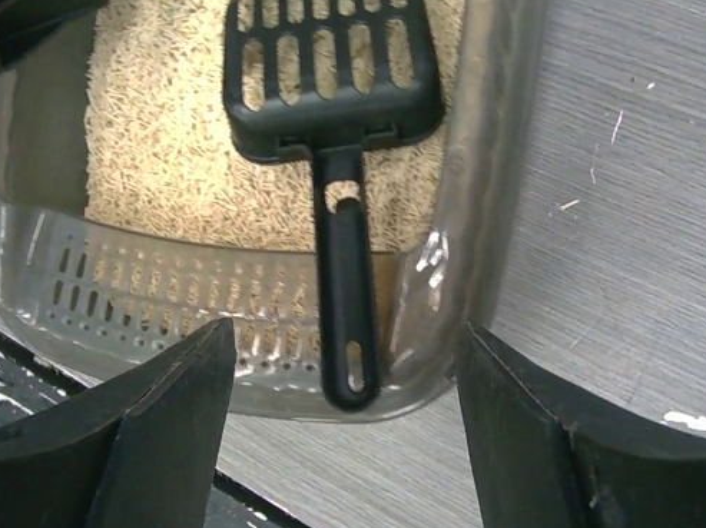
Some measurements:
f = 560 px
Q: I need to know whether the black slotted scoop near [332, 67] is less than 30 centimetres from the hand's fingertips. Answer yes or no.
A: Yes.
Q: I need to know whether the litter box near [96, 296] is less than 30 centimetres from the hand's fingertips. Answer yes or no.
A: Yes.
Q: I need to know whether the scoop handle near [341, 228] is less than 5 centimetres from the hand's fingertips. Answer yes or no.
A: No.
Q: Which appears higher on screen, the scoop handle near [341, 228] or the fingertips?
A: The scoop handle near [341, 228].
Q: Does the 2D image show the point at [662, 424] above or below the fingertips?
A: Below.
